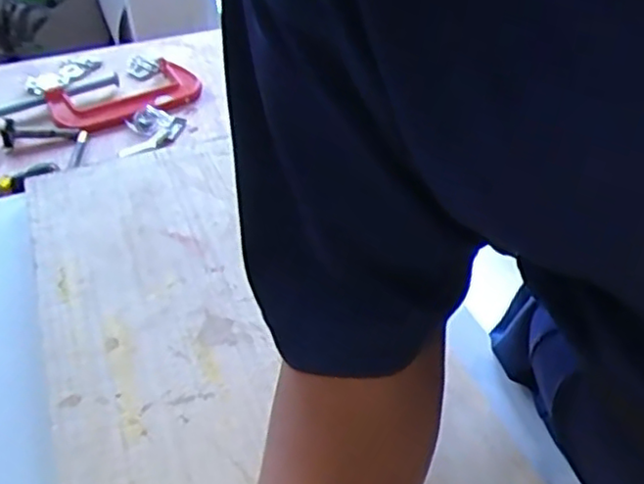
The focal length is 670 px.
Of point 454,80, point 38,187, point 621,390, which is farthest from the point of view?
point 38,187

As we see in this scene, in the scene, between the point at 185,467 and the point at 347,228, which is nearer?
the point at 347,228

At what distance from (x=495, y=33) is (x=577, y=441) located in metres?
0.222

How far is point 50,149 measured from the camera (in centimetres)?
72.5

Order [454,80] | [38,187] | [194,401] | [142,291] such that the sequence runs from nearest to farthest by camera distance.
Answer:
[454,80] < [194,401] < [142,291] < [38,187]

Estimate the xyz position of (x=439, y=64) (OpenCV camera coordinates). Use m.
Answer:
(0.038, -0.058, 0.219)

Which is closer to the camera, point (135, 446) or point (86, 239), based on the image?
point (135, 446)

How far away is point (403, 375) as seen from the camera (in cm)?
33.4

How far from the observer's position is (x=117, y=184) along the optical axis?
0.613 m

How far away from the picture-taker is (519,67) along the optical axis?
0.728 feet

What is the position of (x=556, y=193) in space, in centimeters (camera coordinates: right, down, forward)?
(8.3, -1.7, 23.9)

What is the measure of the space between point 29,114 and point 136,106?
0.132m

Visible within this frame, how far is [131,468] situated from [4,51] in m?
2.074

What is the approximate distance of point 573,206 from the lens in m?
0.240

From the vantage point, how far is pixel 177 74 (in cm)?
83.5

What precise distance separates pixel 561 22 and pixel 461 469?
0.272 m

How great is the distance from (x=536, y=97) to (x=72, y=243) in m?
0.433

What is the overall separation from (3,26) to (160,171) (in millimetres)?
1729

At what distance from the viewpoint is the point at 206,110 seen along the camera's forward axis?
78.5 centimetres

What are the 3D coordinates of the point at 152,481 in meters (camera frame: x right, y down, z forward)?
(-0.100, 0.141, 0.397)

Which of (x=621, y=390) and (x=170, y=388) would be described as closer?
(x=621, y=390)

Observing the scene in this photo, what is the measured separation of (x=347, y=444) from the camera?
31.1 centimetres

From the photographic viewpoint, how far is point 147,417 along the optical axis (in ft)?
1.415
